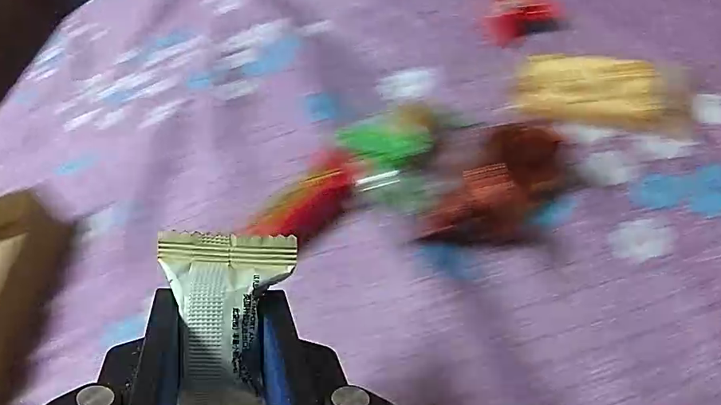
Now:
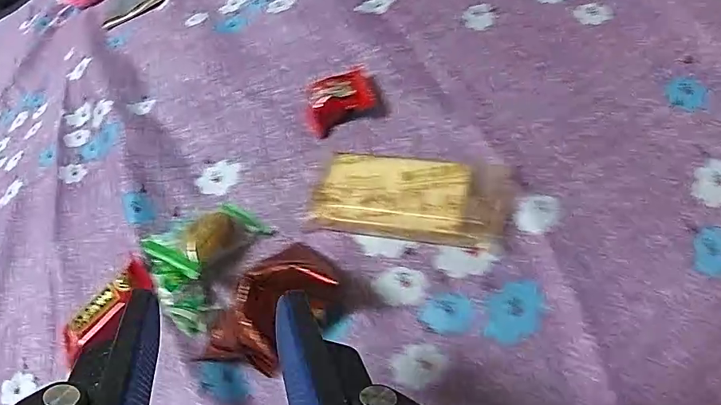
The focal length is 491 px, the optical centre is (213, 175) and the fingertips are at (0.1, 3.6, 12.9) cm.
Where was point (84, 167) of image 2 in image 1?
[250, 82]
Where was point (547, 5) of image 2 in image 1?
out of view
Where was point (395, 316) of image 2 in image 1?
[606, 195]
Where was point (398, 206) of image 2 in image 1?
[598, 95]
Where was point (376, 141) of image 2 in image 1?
[558, 48]
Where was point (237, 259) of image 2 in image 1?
[441, 149]
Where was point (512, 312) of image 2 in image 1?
[711, 189]
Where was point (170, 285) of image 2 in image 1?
[377, 171]
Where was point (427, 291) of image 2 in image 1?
[632, 172]
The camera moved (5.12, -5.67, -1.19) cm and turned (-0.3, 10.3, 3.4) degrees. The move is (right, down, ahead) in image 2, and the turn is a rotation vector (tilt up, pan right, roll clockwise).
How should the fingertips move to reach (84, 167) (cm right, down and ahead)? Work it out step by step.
In image 1: (250, 82)
Lens distortion: small
Corrected for the turn = (250, 82) rotated by (0.3, -10.3, -3.4) degrees = (156, 80)
Shift in y = 80 - 167 = -87 px
Pixels from centre = 80 - 175 = -95 px
Depth = (focal length × move down - pixels from centre × move ahead) / shift = (491 × (-5.67) - (-95) × (-1.19)) / (-87) = (-2783.97 - 113.05) / (-87) = -2897.02 / (-87) = 33.3 cm
Right of the camera ≈ -8.9 cm
Down from the camera ≈ -0.6 cm
From the fingertips = (right, down, depth) - fingertips = (-8.9, -0.6, 33.3) - (0.1, 3.6, 12.9) = (-9.0, -4.2, 20.4) cm
Between the fingers? no
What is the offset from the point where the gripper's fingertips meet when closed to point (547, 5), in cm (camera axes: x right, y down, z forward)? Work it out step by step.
In image 1: out of view, so can't triangulate
Depth ≈ 22.4 cm
Right of the camera ≈ 19.4 cm
Down from the camera ≈ -9.9 cm
From the fingertips = (right, down, depth) - fingertips = (19.4, -9.9, 22.4) - (0.1, 3.6, 12.9) = (19.3, -13.5, 9.5) cm
Between the fingers? no
